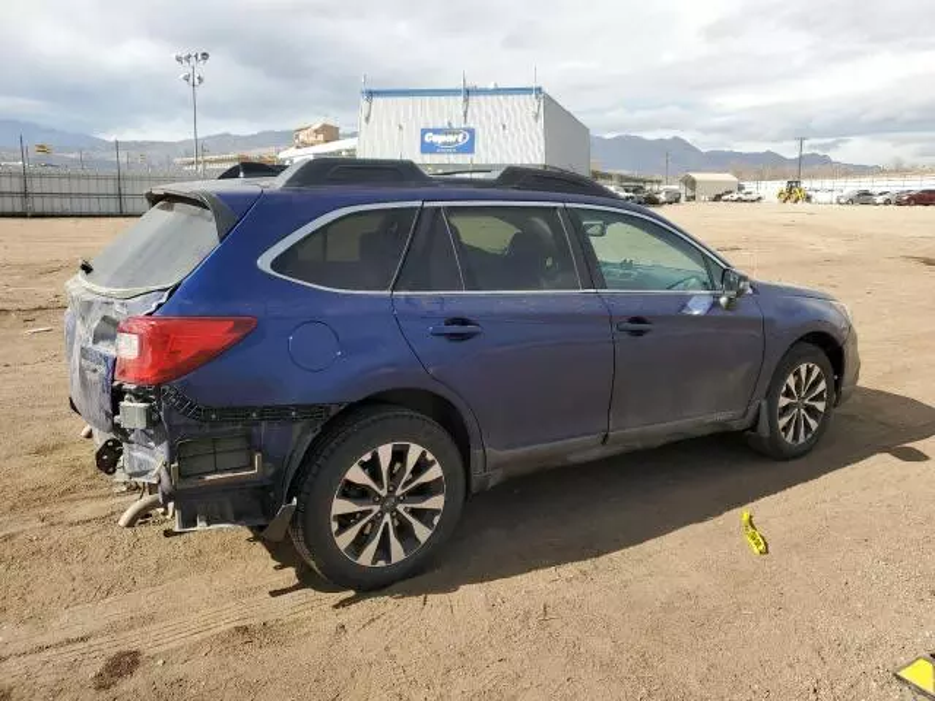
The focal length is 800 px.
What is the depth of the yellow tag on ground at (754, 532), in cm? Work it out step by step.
Edge pixels: (742, 511), (765, 554)
Real size ≈ 25.1 cm
Apparent size = √((765 - 742)² + (554 - 511)²) = 49 px
Distance from the camera = focal length · real size / apparent size = 800 · 25.1 / 49 = 409.8 cm
